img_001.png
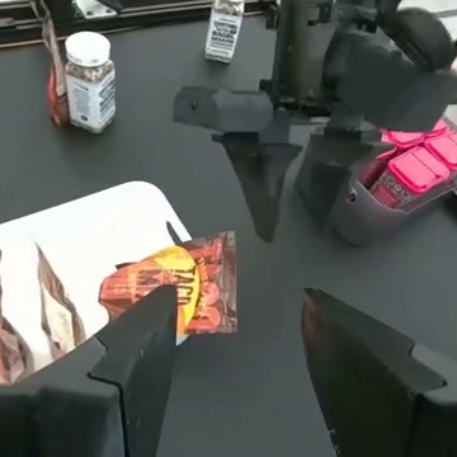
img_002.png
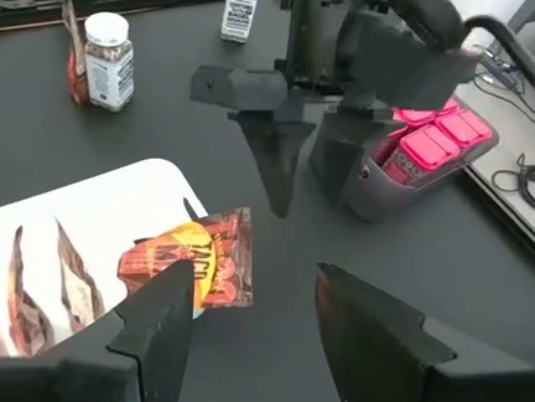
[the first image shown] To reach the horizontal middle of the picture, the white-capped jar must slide right.
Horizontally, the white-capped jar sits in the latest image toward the left.
